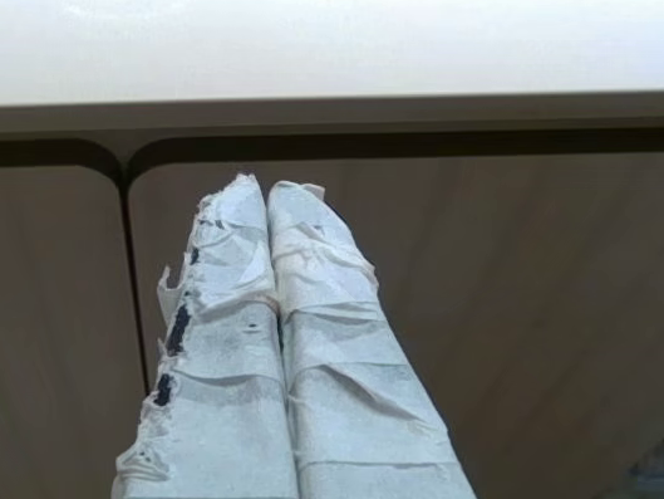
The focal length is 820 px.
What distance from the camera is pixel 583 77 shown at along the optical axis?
0.358 metres

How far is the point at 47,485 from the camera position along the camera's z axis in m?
0.655

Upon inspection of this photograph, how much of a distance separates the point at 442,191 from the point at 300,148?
74mm

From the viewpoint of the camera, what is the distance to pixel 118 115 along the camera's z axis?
324mm

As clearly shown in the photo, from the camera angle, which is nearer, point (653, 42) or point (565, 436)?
point (653, 42)

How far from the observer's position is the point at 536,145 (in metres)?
0.387

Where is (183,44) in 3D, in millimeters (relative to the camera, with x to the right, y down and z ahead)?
(-63, -87, 341)

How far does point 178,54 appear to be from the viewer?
0.338 m

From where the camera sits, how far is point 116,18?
346mm

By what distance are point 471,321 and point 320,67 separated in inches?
8.42

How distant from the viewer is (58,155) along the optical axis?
13.38 inches

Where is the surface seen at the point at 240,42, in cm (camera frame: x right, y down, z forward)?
(-4.0, -8.8, 34.6)

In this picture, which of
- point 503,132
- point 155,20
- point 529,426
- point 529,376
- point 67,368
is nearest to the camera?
point 155,20

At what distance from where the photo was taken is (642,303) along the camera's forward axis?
1.667 feet

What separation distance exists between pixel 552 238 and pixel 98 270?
0.232 m

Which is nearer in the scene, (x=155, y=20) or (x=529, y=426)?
(x=155, y=20)

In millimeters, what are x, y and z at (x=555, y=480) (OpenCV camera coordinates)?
(195, 207, 765)

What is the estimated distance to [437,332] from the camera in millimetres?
507

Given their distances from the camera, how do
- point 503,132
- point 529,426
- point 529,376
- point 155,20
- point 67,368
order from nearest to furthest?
point 155,20 < point 503,132 < point 67,368 < point 529,376 < point 529,426

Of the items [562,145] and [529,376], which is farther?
[529,376]

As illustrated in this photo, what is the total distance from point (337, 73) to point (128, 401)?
295 millimetres

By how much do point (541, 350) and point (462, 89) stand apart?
248mm

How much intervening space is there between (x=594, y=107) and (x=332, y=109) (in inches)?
4.32
